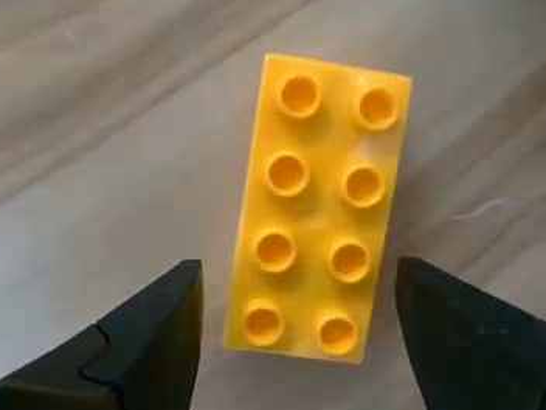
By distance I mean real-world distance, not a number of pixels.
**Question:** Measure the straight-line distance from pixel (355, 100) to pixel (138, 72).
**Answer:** 5.4 centimeters

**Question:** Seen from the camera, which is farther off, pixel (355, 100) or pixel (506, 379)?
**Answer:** pixel (355, 100)

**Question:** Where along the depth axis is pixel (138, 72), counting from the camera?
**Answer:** 12.1 centimeters

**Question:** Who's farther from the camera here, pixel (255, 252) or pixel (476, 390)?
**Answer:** pixel (255, 252)

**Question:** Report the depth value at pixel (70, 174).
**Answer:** 12.3 centimeters

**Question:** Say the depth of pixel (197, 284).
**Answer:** 9.4 centimeters

